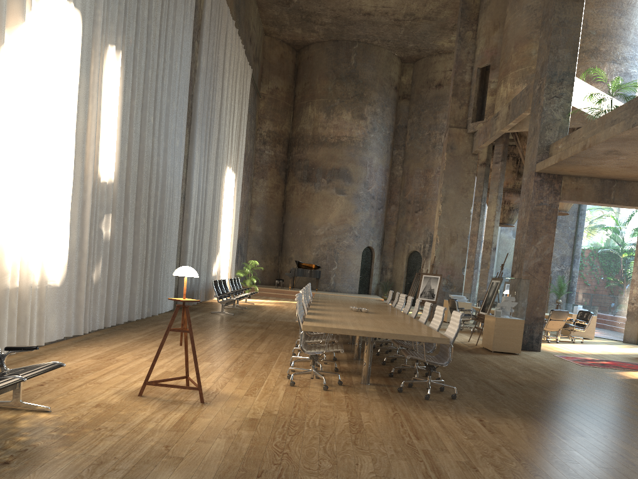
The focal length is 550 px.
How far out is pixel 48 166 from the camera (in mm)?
6961

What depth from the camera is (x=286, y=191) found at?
27.5 m

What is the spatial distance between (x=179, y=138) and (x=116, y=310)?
487 centimetres

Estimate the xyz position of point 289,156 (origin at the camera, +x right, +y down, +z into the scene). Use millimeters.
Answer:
(-1448, -3989, 27614)

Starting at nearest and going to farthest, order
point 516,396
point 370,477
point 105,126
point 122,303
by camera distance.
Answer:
1. point 370,477
2. point 516,396
3. point 105,126
4. point 122,303

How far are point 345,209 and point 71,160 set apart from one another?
18.6 meters

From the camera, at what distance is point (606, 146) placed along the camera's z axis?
31.4 feet

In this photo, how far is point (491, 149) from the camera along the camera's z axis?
20.3 meters

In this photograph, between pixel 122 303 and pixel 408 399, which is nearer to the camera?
pixel 408 399

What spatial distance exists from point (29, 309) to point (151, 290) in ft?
15.6

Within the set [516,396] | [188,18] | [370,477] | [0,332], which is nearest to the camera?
[370,477]

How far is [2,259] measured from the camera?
6.03 metres

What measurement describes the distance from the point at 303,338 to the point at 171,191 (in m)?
7.05

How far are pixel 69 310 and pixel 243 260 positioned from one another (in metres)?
17.1

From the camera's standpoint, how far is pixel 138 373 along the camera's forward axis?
20.2ft

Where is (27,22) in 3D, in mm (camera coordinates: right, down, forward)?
(-3198, -2353, 6427)

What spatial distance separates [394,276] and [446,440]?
891 inches

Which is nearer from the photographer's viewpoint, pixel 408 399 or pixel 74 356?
pixel 408 399

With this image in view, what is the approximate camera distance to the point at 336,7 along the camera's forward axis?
75.6 ft

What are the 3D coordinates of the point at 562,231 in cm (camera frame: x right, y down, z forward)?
(808, -25, 1852)

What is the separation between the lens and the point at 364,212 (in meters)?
26.0

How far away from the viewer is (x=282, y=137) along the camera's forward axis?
2704 cm

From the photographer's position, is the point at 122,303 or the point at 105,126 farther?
the point at 122,303
